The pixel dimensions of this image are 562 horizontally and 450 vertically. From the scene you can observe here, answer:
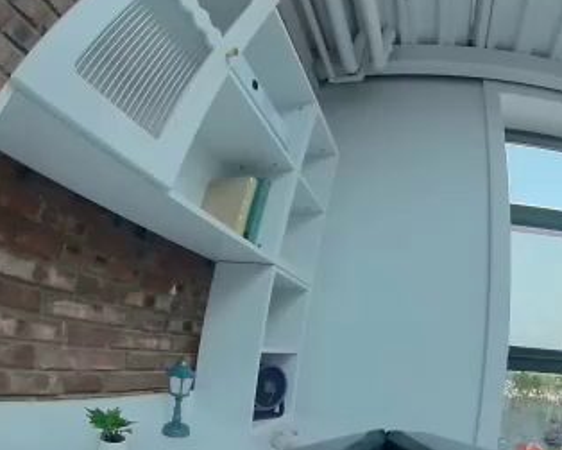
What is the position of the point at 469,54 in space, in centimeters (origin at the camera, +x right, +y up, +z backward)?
(105.9, 116.7, -137.8)

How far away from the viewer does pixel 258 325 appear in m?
0.78

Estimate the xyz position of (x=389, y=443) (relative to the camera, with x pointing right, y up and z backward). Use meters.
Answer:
(0.035, -0.080, -0.073)

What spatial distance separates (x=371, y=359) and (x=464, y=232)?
2.314 feet

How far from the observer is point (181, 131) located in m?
0.53

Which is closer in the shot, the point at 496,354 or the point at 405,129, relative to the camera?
the point at 496,354

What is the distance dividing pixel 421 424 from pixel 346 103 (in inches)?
70.44

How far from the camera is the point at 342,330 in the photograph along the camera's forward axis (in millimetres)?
1036

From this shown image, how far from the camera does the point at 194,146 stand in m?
0.89

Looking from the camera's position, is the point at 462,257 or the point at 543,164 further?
the point at 543,164

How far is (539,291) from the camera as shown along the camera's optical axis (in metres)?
0.96

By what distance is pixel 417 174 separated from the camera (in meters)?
1.24

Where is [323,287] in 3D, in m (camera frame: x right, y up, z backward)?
(0.174, -0.269, -1.156)

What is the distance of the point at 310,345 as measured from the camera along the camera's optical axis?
41.80 inches

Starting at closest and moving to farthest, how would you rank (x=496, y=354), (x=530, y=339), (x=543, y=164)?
(x=496, y=354) → (x=530, y=339) → (x=543, y=164)

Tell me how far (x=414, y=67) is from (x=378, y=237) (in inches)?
47.19

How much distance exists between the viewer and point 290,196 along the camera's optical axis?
0.92 m

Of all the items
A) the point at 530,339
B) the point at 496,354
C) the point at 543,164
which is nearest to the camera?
the point at 496,354

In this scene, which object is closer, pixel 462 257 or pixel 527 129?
pixel 462 257

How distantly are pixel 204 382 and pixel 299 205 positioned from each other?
744 millimetres

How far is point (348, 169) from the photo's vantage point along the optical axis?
4.616ft

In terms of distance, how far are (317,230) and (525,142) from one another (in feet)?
5.19

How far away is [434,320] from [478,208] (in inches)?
22.90
